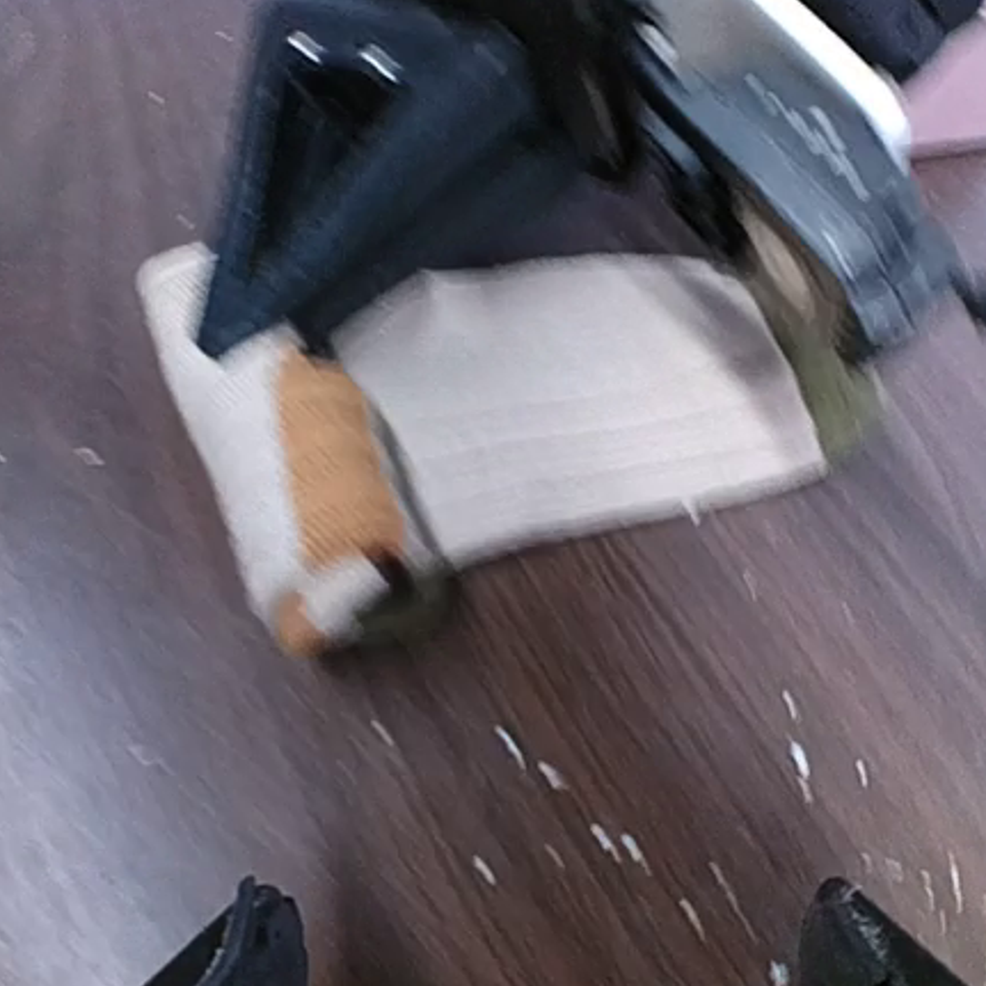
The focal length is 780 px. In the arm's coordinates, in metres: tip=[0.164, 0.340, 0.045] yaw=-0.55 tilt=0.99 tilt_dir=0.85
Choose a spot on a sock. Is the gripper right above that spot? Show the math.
Sock: at (527, 406)
Spot straight below the gripper: (500, 933)
Offset right in the image ≈ 0.003 m
Offset up in the image ≈ 0.111 m
Image right, in the arm's axes = (cos(yaw), sin(yaw)) = (cos(-0.55), sin(-0.55)) = (0.853, -0.523)
Image up, in the arm's axes = (-sin(yaw), cos(yaw)) = (0.523, 0.853)
Move = offset right · image right + offset up · image up = 0.003 · (0.853, -0.523) + 0.111 · (0.523, 0.853) = (0.061, 0.093) m
Goal = tip + move = (0.164, 0.340) + (0.061, 0.093) = (0.225, 0.433) m
Distance to move = √(0.061² + 0.093²) = 0.111 m
Lined up (within 0.02 m)? 0.111 ≥ 0.02, so no
